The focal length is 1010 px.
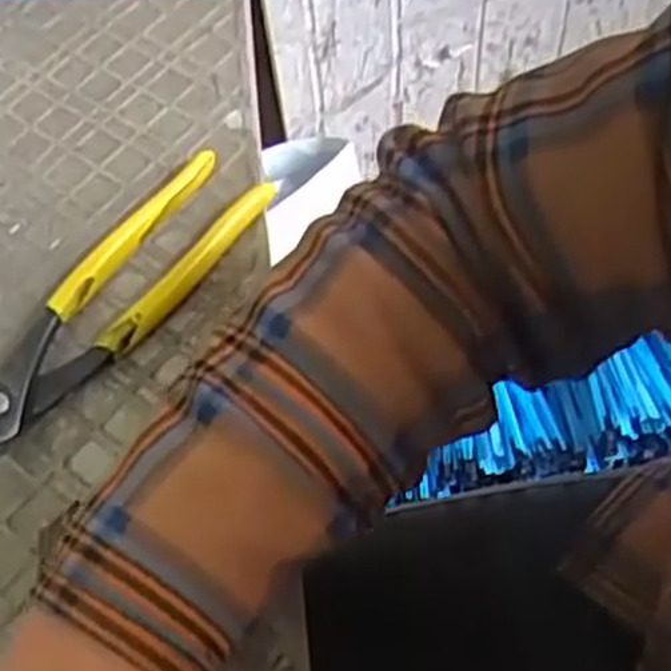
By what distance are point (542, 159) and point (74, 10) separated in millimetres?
341

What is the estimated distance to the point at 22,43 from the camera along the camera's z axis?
0.539 metres

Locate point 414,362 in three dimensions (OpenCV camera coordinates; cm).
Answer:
(2.4, 0.8, 30.8)

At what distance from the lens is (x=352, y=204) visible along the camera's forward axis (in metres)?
0.329

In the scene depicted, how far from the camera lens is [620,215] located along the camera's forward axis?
29.3 centimetres

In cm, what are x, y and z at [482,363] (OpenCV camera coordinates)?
(4.6, 0.9, 31.7)

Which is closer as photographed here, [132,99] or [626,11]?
[132,99]

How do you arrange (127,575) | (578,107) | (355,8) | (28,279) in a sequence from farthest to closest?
(355,8), (28,279), (578,107), (127,575)

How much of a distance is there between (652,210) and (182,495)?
0.153 m

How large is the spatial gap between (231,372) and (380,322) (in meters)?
0.047

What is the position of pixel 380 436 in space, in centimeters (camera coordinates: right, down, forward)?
(1.4, 3.1, 30.6)

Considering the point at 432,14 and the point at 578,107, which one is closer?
the point at 578,107

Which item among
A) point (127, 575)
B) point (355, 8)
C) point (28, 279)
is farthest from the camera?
point (355, 8)

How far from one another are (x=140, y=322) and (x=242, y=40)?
0.590 feet

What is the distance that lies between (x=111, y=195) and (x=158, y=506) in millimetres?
232

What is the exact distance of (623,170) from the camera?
28.8cm

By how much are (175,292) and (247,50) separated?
0.513 feet

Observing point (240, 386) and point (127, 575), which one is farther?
point (240, 386)

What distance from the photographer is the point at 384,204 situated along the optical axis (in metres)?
0.320

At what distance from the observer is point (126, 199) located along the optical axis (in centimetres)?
47.0

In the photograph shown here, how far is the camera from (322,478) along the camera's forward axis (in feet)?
0.968

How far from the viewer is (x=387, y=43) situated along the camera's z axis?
93.0cm

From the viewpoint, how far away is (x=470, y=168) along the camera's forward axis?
12.41 inches
